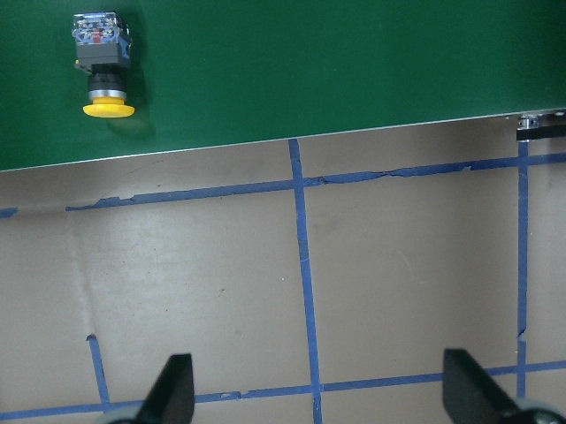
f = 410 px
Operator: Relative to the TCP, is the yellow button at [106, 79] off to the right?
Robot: No
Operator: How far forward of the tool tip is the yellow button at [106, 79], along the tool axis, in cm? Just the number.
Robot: 19.3
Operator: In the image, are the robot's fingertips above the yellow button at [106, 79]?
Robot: No
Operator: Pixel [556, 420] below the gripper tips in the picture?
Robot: Yes
